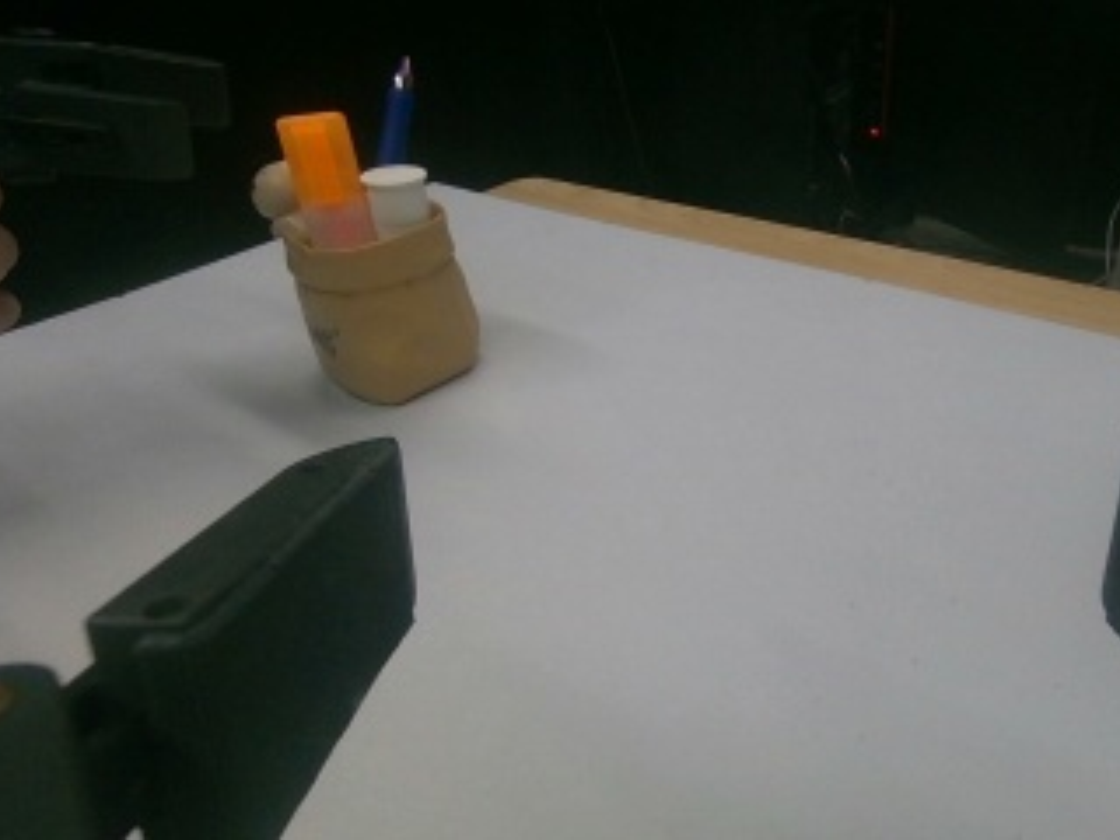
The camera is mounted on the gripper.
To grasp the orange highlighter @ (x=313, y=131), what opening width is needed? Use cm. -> 2.5
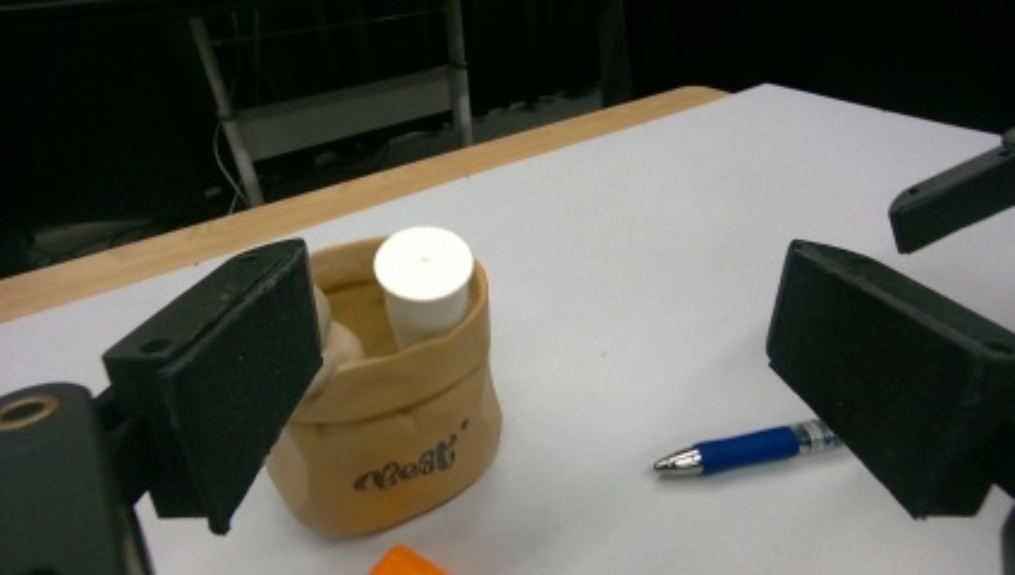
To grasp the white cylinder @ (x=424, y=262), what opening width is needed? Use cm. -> 2.4
